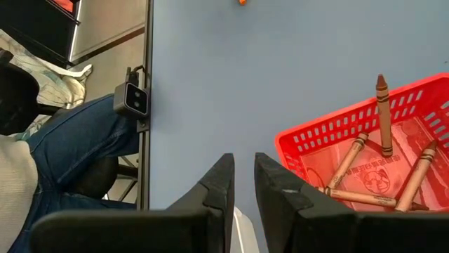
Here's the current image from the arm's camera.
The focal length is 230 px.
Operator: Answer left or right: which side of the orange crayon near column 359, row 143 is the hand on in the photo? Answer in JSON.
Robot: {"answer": "left"}
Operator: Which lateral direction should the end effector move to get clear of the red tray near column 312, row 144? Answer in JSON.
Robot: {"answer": "left"}
